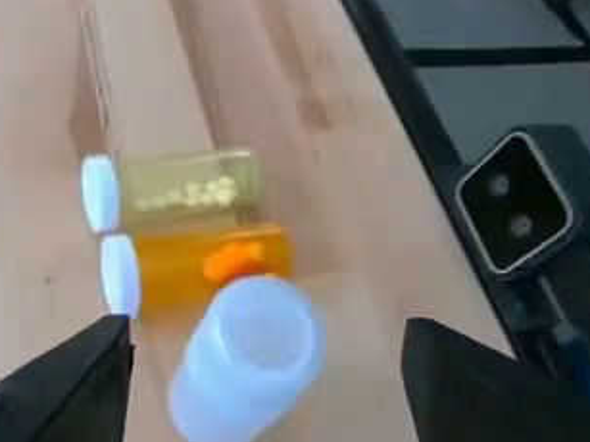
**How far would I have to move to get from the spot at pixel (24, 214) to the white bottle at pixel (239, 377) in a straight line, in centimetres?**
Roughly 11.7 centimetres.

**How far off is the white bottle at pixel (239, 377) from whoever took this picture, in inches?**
That's 6.0 inches.

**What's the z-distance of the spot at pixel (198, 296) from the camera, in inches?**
8.8 inches, roughly.

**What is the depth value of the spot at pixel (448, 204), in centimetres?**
Its depth is about 28.5 centimetres.

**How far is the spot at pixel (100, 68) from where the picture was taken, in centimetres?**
The depth is 27.0 centimetres.

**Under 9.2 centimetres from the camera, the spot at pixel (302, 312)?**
no

